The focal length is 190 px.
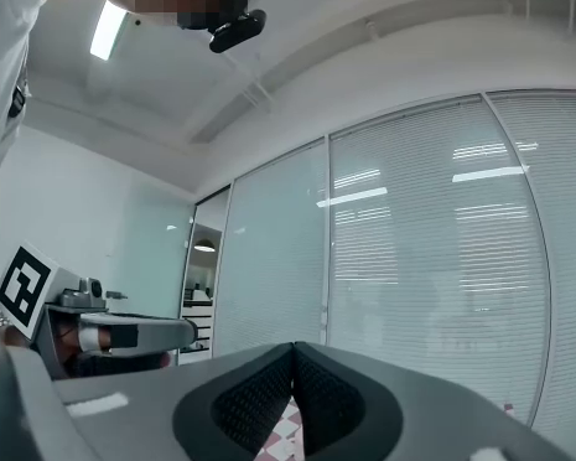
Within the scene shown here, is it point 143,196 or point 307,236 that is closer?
point 307,236

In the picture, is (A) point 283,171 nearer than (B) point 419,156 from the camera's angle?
No

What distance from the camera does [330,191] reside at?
1.181m

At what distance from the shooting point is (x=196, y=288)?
8.133 ft

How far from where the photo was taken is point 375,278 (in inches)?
33.75

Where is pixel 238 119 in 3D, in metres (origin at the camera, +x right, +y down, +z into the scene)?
(-0.699, -1.574, 2.473)

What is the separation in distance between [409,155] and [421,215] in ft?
1.223

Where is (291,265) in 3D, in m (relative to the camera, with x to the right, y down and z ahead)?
(0.023, 0.226, 1.188)

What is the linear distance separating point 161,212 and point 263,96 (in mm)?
1868

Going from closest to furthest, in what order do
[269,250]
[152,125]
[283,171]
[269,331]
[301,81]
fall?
[269,331] → [269,250] → [283,171] → [301,81] → [152,125]

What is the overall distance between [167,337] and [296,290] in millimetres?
1023

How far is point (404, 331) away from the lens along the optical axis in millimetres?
688

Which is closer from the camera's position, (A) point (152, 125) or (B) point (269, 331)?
(B) point (269, 331)

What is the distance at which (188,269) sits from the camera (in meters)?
2.323

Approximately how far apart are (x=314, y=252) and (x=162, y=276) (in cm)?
201.1

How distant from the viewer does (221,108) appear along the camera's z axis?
218.9 cm

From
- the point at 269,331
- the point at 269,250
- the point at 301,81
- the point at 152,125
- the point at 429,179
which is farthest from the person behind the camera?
the point at 152,125

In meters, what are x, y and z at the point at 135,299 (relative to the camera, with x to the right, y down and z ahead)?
(-1.773, 0.741, 1.747)

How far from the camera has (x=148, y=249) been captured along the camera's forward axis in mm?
1974

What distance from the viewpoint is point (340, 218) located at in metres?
1.087

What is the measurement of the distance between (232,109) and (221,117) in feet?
0.707

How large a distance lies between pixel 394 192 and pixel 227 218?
150.5cm

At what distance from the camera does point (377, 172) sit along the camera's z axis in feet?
3.366
